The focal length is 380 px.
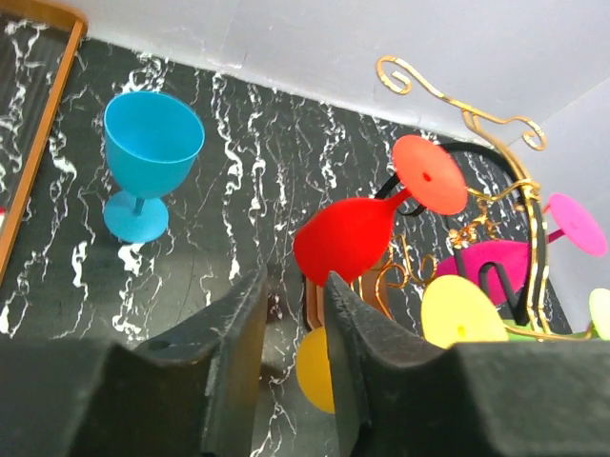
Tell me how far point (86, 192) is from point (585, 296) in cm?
94.0

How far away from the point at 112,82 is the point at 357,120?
0.447 meters

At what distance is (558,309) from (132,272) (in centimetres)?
82.7

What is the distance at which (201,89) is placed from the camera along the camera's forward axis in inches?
23.61

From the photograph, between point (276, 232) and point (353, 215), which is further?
point (276, 232)

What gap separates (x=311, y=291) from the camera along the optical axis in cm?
50.8

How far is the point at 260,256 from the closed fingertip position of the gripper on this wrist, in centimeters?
36.6

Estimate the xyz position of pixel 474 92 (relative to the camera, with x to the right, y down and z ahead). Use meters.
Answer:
(0.378, -0.297, 0.795)

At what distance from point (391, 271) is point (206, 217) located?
0.306 m

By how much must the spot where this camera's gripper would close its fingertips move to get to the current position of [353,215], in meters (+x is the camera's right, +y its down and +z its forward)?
(0.054, -0.033, 0.204)

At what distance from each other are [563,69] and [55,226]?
3.150ft

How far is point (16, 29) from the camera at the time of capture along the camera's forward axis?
1.619ft

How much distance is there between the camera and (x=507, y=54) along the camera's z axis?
71.5cm

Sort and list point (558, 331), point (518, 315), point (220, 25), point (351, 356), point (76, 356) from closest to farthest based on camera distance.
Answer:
point (76, 356)
point (351, 356)
point (518, 315)
point (220, 25)
point (558, 331)

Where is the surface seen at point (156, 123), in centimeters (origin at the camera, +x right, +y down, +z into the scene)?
(-13.9, -10.6, 36.5)

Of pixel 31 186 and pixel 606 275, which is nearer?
pixel 31 186

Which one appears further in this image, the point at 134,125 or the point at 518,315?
the point at 134,125

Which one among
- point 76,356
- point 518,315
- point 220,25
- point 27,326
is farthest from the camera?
point 220,25

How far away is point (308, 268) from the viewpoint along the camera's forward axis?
0.392 metres

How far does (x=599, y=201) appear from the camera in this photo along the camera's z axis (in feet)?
2.567

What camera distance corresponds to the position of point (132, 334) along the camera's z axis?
0.398 m

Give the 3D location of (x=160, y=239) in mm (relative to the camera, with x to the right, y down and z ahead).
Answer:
(-169, 10, 458)

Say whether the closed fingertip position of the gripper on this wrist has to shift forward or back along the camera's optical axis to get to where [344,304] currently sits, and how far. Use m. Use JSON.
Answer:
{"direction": "back", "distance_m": 0.046}

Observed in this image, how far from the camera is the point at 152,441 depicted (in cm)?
4.4

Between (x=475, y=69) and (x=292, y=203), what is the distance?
1.587 feet

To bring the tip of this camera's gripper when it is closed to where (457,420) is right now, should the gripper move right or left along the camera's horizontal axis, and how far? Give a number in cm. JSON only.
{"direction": "right", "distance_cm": 1.6}

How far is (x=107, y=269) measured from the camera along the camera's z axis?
41.5cm
